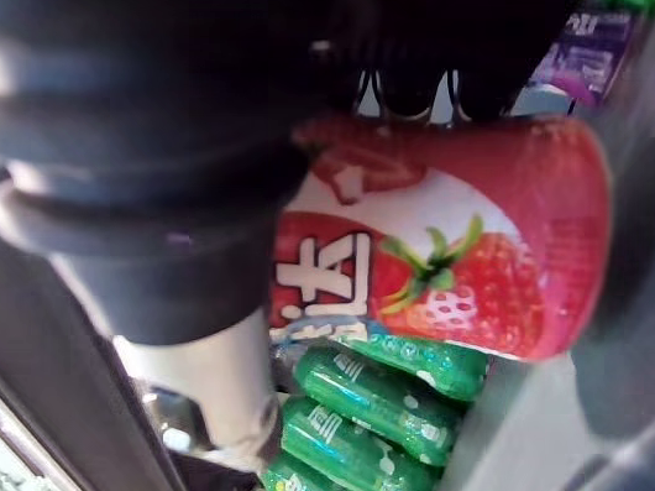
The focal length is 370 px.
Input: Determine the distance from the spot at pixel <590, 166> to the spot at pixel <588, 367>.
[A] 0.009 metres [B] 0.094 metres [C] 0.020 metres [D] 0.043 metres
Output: [D] 0.043 metres
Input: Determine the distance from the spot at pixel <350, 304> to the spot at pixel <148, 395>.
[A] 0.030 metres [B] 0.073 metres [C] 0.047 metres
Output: [C] 0.047 metres
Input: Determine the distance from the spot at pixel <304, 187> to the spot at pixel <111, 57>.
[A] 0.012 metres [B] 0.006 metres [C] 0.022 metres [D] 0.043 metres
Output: [D] 0.043 metres
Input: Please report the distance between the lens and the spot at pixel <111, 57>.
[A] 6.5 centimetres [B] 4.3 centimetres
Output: [B] 4.3 centimetres
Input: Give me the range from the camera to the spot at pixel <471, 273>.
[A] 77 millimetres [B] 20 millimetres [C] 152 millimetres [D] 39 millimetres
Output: [A] 77 millimetres
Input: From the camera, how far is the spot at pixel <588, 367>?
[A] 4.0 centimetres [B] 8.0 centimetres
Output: [B] 8.0 centimetres
